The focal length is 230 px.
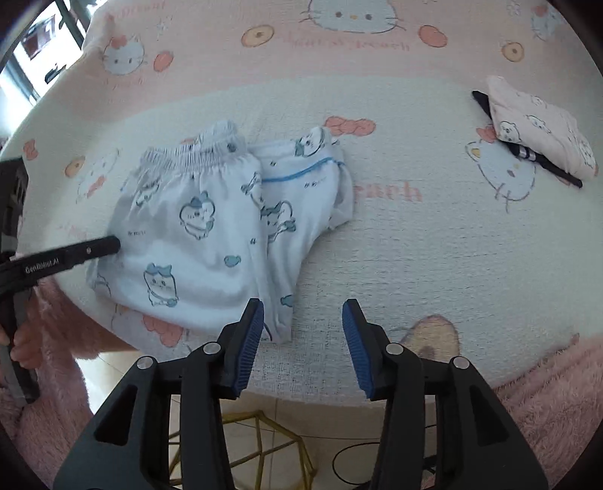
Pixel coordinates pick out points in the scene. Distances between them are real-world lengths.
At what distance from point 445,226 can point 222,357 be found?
8.47 inches

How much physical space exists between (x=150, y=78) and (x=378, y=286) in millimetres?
811

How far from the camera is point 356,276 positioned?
0.192m

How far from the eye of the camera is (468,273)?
174mm

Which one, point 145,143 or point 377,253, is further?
point 145,143

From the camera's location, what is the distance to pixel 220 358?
7.5 centimetres

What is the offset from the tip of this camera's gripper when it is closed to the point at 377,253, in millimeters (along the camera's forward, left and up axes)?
(66, -66, 34)

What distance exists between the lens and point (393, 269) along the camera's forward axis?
0.188 meters

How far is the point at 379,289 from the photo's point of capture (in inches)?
7.26

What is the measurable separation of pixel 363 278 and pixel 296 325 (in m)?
0.069

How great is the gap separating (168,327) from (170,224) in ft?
0.324

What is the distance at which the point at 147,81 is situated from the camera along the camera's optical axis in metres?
0.453

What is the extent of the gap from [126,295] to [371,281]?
23.6cm

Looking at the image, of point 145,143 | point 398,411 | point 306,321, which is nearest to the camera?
point 398,411

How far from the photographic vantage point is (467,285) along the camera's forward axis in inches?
6.73

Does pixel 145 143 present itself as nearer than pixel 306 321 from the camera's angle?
No

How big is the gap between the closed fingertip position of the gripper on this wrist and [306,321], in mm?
61

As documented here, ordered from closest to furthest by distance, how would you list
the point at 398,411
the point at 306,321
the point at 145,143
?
the point at 398,411 < the point at 306,321 < the point at 145,143

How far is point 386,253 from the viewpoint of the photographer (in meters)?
0.194

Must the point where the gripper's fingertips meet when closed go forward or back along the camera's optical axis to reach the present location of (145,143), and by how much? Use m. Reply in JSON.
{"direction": "forward", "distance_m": 0.209}

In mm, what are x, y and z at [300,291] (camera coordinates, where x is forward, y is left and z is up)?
(195, 1, -35)

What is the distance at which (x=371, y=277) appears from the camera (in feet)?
0.621

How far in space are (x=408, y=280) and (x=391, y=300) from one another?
23 millimetres

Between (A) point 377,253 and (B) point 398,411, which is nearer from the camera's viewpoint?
(B) point 398,411

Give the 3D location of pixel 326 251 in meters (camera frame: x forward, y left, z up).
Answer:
(0.203, -0.022, -0.001)

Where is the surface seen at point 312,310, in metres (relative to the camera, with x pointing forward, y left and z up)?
(0.188, -0.010, -0.050)
